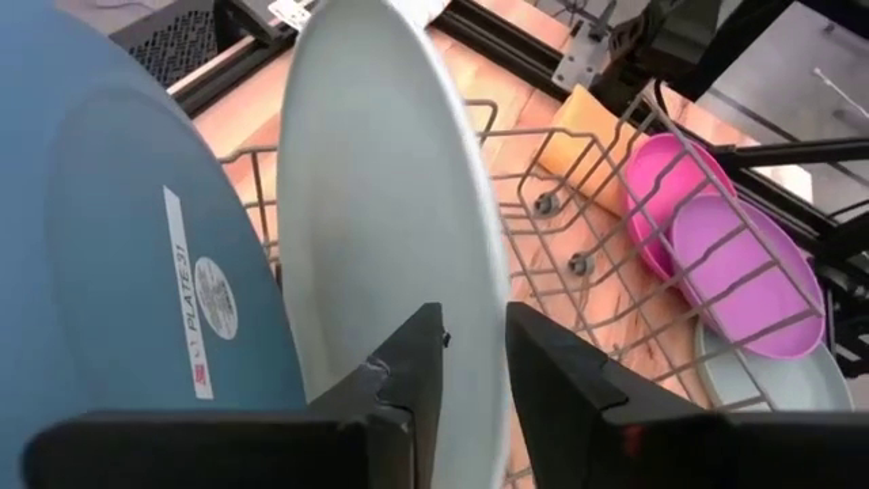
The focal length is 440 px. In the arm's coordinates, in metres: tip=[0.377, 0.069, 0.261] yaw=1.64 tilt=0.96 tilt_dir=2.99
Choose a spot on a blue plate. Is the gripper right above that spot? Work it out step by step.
Blue plate: pixel (145, 328)
Where the gripper would land: (348, 463)
Offset right in the picture ≈ -0.090 m
Offset up in the picture ≈ 0.010 m
Picture right, in the arm's axes = (cos(yaw), sin(yaw)) = (cos(1.64), sin(1.64)) = (-0.069, 0.998)
Picture up, in the arm's axes = (-sin(yaw), cos(yaw)) = (-0.998, -0.069)
Move = offset right × picture right + offset up × picture up = -0.090 × (-0.069, 0.998) + 0.010 × (-0.998, -0.069) = (-0.004, -0.091) m
New position = tip + move = (0.377, 0.069) + (-0.004, -0.091) = (0.373, -0.022) m
Distance to move = √((-0.004)² + (-0.091)²) = 0.091 m
Lined up (within 0.02 m)? 0.091 ≥ 0.02, so no
